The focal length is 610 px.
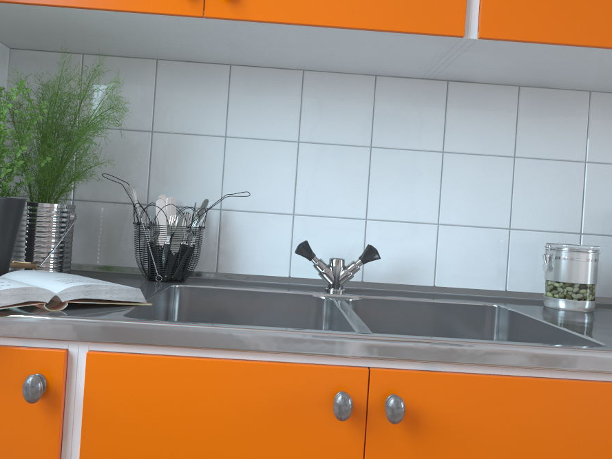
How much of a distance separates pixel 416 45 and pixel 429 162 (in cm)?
37

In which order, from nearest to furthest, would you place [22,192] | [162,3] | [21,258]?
[162,3] < [21,258] < [22,192]

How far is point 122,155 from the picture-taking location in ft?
5.04

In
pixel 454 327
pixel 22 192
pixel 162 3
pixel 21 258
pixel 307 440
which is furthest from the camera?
pixel 22 192

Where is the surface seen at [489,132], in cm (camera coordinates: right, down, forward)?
(47, -25, 158)

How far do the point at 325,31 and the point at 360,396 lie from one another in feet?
2.40

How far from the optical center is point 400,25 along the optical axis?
120cm

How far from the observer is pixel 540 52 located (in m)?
1.29

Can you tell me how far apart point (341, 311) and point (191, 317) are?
383 millimetres

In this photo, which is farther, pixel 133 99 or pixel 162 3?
pixel 133 99

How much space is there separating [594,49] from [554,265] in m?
0.48

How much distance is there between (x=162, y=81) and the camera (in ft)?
5.04

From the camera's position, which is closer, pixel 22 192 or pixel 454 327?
pixel 454 327

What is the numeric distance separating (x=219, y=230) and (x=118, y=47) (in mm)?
508

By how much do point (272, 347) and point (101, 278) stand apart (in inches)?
25.8

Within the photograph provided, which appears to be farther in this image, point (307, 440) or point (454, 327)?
point (454, 327)

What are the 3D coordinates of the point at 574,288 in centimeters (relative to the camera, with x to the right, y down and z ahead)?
(60, 13, 138)

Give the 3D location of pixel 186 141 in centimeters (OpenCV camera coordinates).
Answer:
(-31, -22, 154)

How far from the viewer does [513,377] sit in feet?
2.99

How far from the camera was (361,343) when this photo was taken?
0.90 meters

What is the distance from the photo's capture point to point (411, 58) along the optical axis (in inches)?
54.7

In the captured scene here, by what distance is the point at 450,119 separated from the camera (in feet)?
5.17

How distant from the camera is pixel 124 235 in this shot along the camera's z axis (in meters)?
1.54
